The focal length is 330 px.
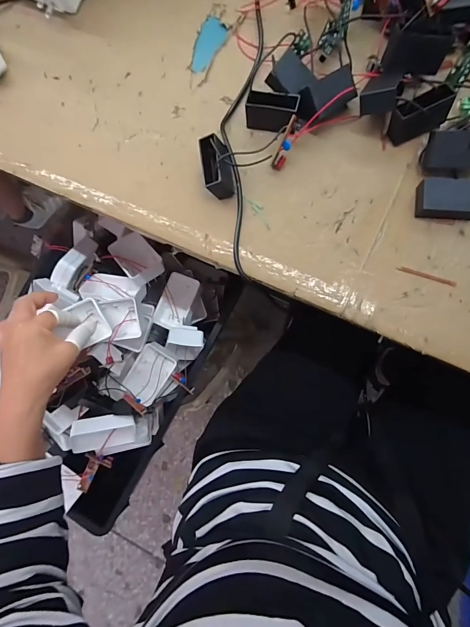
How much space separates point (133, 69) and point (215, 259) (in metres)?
0.233

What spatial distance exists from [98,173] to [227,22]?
20.9 centimetres

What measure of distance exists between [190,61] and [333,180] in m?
0.202

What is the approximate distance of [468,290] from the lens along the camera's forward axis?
0.281 m

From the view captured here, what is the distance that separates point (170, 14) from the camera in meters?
0.355

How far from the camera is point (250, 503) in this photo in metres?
0.358

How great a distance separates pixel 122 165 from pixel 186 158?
68 millimetres

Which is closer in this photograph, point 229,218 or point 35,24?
point 229,218

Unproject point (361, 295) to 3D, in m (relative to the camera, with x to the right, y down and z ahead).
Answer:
(0.113, -0.017, 0.292)

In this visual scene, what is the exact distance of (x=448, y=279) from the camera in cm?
28.5

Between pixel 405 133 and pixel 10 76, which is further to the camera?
pixel 10 76

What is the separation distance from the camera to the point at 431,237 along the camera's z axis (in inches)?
11.47

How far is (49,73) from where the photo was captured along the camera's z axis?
364 millimetres

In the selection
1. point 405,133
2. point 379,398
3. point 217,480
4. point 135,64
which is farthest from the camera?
point 379,398

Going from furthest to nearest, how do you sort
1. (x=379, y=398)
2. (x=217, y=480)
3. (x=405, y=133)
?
(x=379, y=398), (x=217, y=480), (x=405, y=133)

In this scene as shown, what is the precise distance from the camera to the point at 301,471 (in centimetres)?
38.2

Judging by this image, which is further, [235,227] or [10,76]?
[10,76]

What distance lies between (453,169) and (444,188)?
0.106 feet

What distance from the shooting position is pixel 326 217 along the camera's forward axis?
0.995 ft

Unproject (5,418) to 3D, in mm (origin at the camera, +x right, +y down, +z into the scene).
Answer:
(-225, 103, 321)

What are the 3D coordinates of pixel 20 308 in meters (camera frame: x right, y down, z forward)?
(-0.246, -0.006, 0.375)

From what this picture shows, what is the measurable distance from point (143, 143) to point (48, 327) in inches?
8.82

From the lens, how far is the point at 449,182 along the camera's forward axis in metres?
0.280
